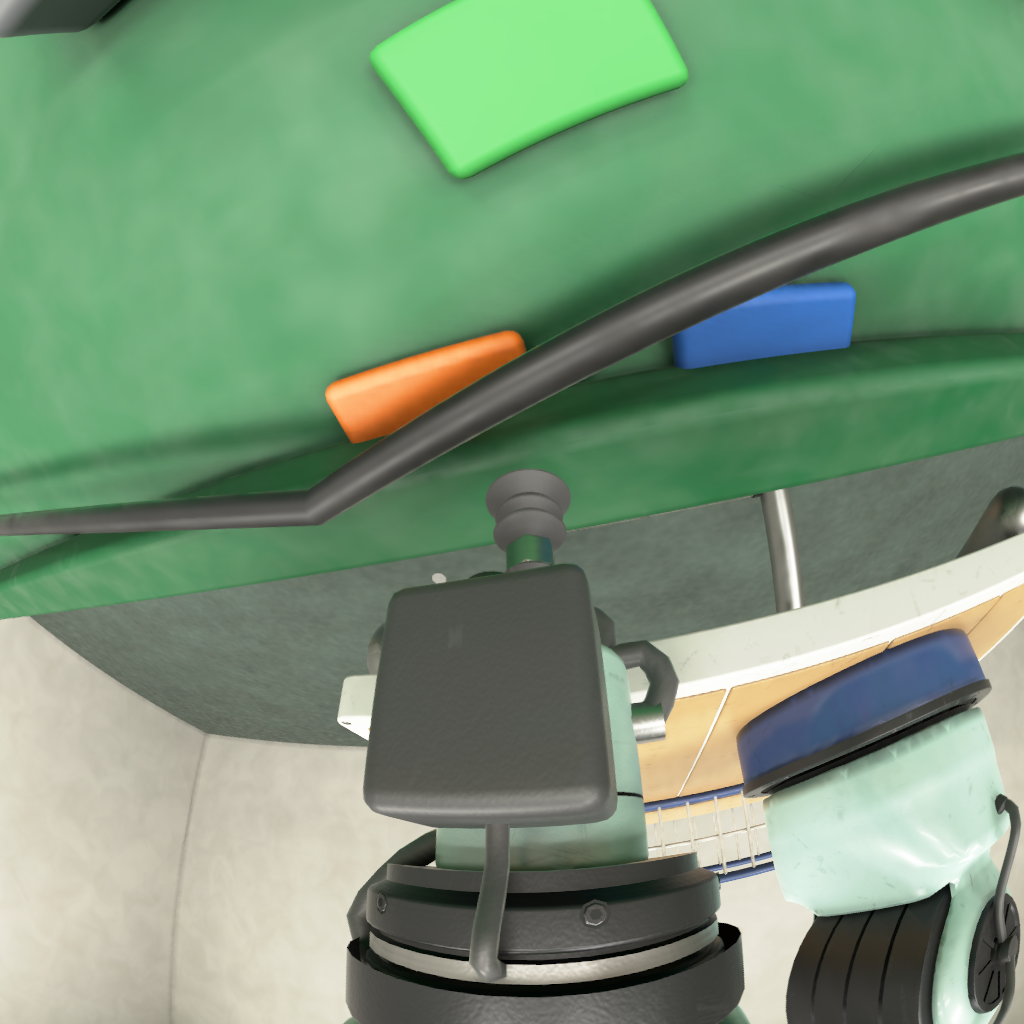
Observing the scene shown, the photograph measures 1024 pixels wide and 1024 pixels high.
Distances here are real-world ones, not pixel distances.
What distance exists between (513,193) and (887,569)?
2.639 metres

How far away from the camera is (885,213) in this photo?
83 mm

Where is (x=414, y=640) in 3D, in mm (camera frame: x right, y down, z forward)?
(-14, 18, 64)

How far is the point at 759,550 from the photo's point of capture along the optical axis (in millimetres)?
1684

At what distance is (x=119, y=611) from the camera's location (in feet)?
6.961

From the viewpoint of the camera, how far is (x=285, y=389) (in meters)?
0.193

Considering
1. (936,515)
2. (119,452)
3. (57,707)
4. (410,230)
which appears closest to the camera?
(410,230)

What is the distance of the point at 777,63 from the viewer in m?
0.088

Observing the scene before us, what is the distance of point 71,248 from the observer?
121 mm

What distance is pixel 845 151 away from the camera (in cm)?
10.8

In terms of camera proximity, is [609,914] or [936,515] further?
[936,515]

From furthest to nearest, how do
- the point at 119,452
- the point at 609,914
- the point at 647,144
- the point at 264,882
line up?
the point at 264,882
the point at 119,452
the point at 647,144
the point at 609,914

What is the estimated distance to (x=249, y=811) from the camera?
346.0 centimetres

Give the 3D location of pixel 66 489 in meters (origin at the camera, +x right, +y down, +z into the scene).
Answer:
(-0.333, -0.017, 0.232)

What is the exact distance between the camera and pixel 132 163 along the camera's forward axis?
0.103 meters

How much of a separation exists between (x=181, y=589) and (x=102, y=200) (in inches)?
9.20

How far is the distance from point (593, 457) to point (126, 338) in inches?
9.12

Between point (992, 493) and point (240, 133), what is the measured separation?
2878 mm

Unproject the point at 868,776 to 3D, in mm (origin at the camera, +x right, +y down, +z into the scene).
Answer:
(167, 124, 146)

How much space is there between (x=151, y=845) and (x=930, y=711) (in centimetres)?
577.7

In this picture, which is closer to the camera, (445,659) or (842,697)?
(445,659)

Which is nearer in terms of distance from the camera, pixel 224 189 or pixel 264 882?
pixel 224 189

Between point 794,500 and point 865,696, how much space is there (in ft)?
5.179
